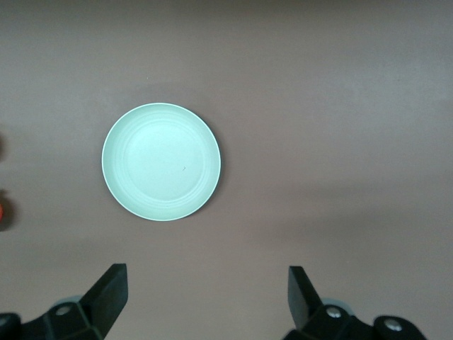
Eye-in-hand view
Must the jaws be moved left so they line up with the green plate at pixel x=162, y=162?
(1) No
(2) Yes
(2) Yes

how far do the fingers have to go forward to get to the green plate at pixel x=162, y=162
(1) 73 cm
(2) 39 cm
(3) 20 cm
(4) 137 cm
(2) 39 cm

